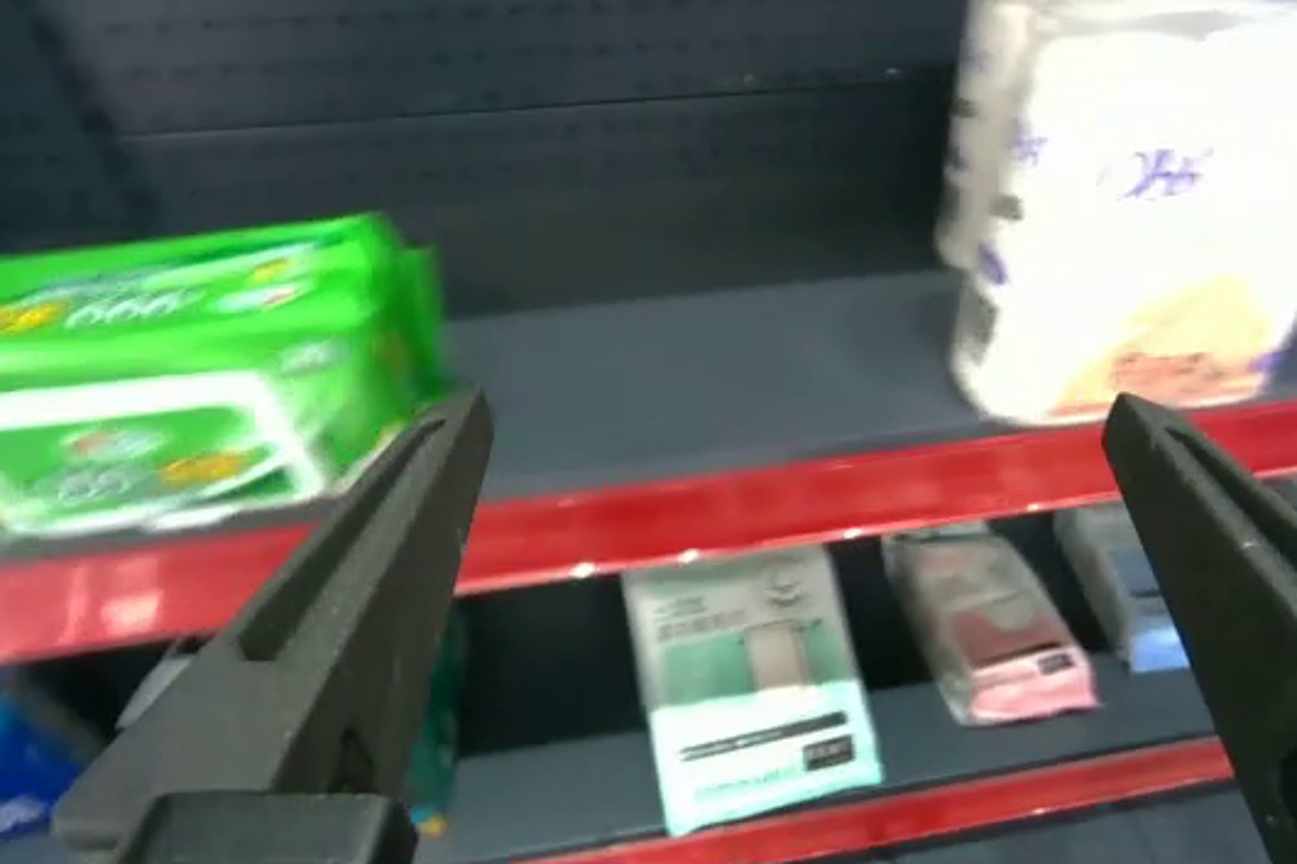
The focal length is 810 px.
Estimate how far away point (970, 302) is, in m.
0.38
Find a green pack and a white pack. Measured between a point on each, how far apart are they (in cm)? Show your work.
Green pack: pixel (182, 368), depth ≈ 26.9 cm
White pack: pixel (1163, 199), depth ≈ 29.4 cm
Offset across the image ≈ 34.9 cm
Depth offset = 29.4 - 26.9 = 2.5 cm
Straight-line distance = √(offset across the image² + depth offset²) = √(34.9² + 2.5²) = 35.0 cm
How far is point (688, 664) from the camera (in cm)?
62.9
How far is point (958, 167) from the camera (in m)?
0.44
